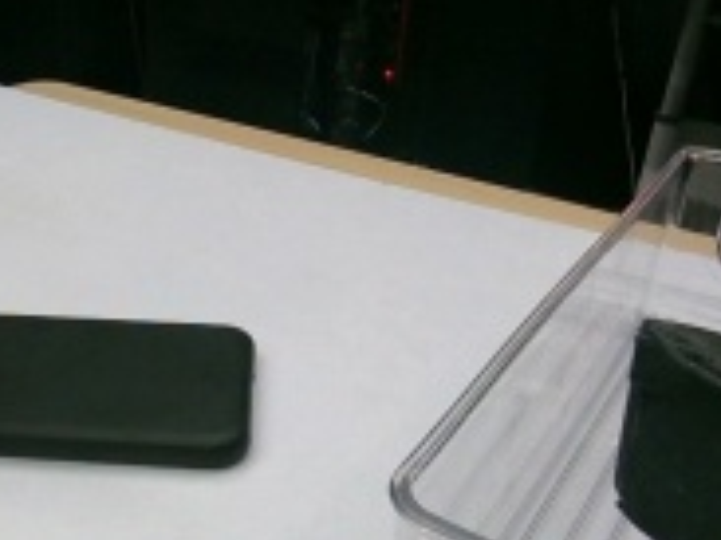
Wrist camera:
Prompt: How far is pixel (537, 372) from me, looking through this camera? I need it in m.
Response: approx. 0.22 m

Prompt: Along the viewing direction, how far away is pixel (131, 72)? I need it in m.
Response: approx. 1.70 m

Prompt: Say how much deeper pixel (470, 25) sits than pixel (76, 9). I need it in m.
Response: approx. 0.36 m

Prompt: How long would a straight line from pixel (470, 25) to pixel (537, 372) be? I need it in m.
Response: approx. 1.77 m

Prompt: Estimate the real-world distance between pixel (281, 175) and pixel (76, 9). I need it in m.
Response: approx. 1.22 m

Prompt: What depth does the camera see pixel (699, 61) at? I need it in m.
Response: approx. 1.72 m

